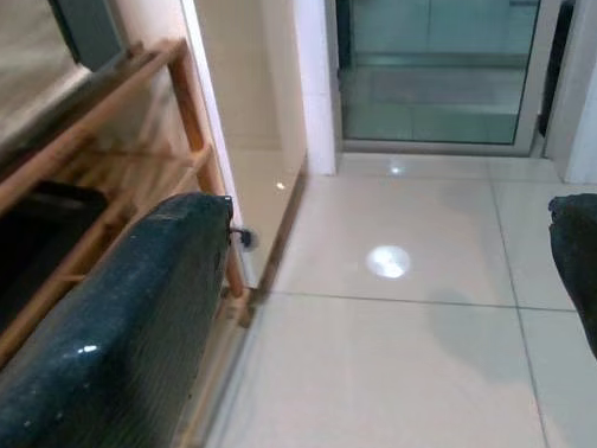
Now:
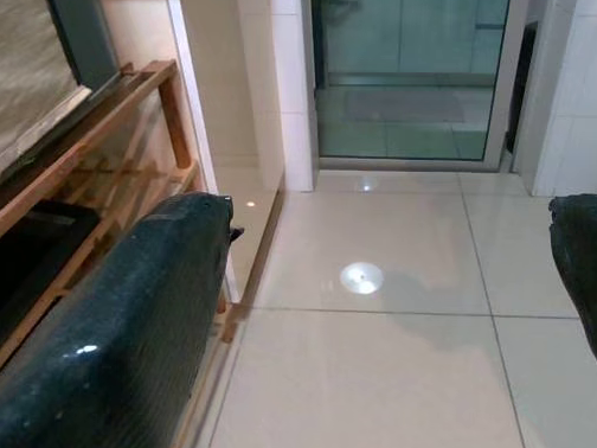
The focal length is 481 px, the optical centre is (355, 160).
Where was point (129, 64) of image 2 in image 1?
[140, 43]
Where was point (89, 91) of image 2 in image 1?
[87, 71]
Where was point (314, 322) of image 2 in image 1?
[333, 309]
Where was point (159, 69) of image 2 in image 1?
[166, 48]
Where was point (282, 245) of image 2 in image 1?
[304, 229]
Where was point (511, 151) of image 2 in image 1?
[543, 135]
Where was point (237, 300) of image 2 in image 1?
[254, 285]
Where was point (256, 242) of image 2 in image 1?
[275, 226]
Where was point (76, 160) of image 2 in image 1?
[73, 143]
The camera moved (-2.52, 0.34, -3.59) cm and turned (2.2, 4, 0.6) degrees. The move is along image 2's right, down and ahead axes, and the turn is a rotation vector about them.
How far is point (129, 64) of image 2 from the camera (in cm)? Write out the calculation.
In image 1: (140, 43)
Lens distortion: small
Without the rotation = (140, 43) rotated by (-2.2, -4, -0.6) degrees = (99, 61)
Shift in x = 99 − 129 = -30 px
Pixels from centre = 99 − 355 = -256 px
Depth = (focal length × move right − pixels from centre × move ahead) ÷ shift = (481 × (-2.52) − (-256) × (-3.59)) ÷ (-30) = (-1212.12 − 919.04) ÷ (-30) = -2131.16 ÷ (-30) = 71.0 cm
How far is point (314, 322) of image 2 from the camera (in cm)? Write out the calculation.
In image 1: (333, 309)
Lens distortion: small
Without the rotation = (333, 309) rotated by (-2.2, -4, -0.6) degrees = (300, 331)
Shift in x = 300 − 314 = -14 px
Pixels from centre = 300 − 355 = -55 px
Depth = (focal length × move right − pixels from centre × move ahead) ÷ shift = (481 × (-2.52) − (-55) × (-3.59)) ÷ (-14) = (-1212.12 − 197.45) ÷ (-14) = -1409.57 ÷ (-14) = 100.7 cm
